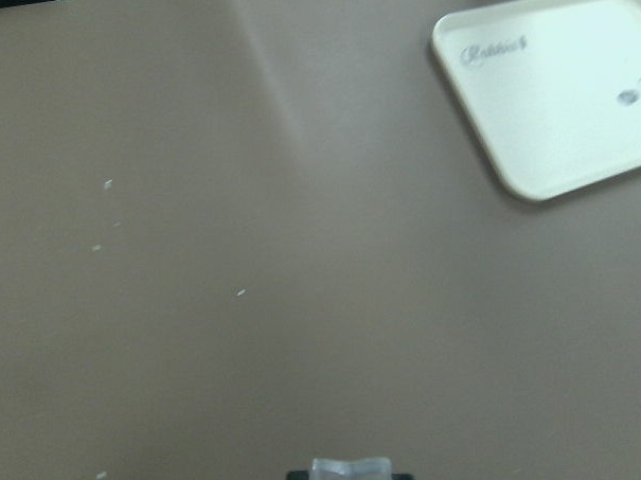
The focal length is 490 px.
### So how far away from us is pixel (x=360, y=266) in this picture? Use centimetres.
Approx. 41.6 centimetres.

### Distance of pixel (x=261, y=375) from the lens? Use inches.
Approx. 14.5 inches.

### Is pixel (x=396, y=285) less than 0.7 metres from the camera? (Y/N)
Y.

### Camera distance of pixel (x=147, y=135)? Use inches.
Approx. 16.7 inches.

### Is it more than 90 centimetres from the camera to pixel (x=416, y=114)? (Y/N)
N.

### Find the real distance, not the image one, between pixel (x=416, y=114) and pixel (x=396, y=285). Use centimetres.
Approx. 17.9 centimetres.

